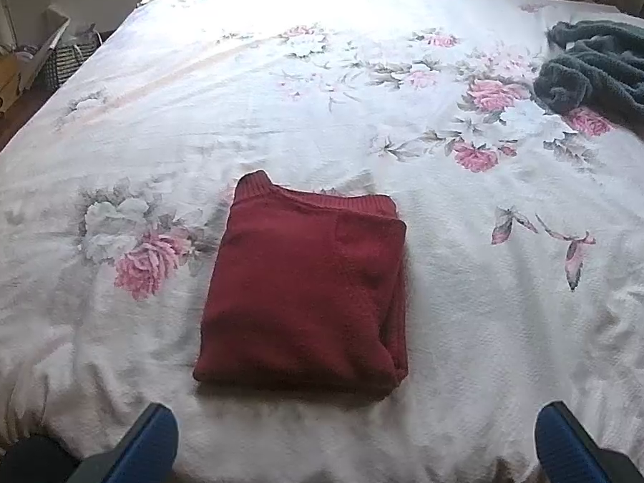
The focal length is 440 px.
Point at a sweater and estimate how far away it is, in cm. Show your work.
Pixel: (304, 298)
Opposite edges: (212, 274), (406, 303)
Apparent size = √((406 - 212)² + (303 - 274)²) = 196 px
Actual size ≈ 24.1 cm
Distance from the camera = focal length × actual size / apparent size = 440 × 24.1 / 196 = 54.1 cm
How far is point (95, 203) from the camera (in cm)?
63.1
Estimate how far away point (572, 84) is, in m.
0.815
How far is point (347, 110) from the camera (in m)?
0.829
